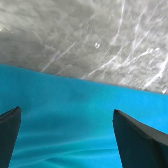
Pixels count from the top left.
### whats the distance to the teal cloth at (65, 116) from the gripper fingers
Estimated at 7.6 centimeters.

